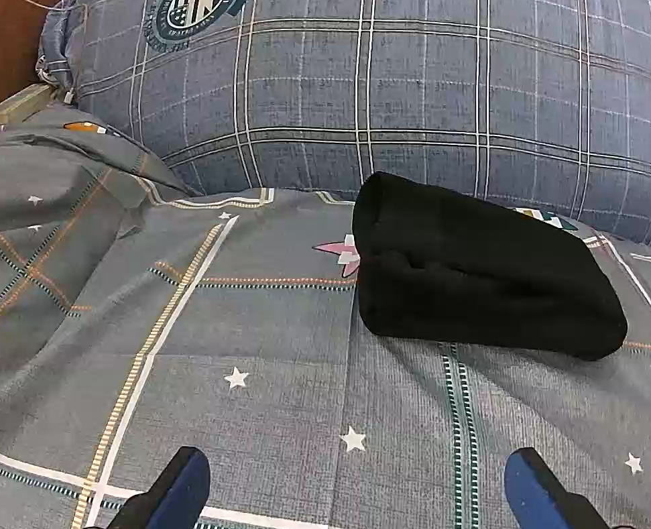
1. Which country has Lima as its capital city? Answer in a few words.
Peru
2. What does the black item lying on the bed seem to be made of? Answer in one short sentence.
It seems to be made of soft fabric.
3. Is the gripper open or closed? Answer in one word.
Open
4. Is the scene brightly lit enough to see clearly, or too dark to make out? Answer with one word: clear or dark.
Clear
5. Which is at less depth: pixel column 559, row 399 or pixel column 306, row 19?
pixel column 559, row 399
6. What's the distance to the grey star-patterned bedding seen at column 292, row 424 from the camera position? Measure in millimetres.
247
